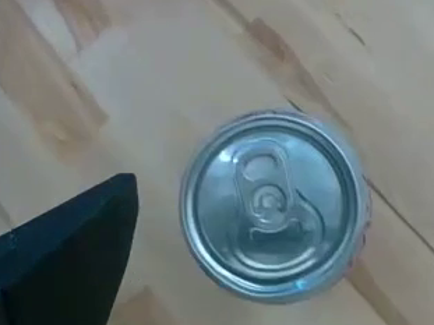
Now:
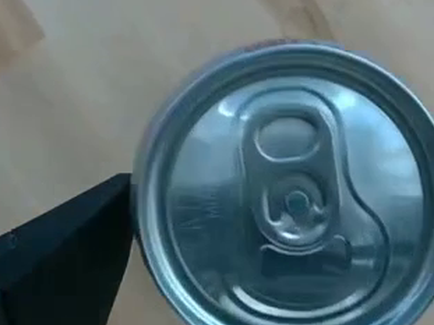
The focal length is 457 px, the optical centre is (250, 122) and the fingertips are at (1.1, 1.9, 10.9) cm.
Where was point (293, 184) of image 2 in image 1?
[266, 192]
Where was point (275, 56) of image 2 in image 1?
[250, 123]
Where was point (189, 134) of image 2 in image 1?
[206, 173]
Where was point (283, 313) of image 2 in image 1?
[267, 266]
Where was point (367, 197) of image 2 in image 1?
[309, 197]
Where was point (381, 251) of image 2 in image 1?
[320, 226]
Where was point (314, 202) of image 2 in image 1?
[279, 201]
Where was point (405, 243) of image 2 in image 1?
[333, 221]
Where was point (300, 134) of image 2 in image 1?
[267, 164]
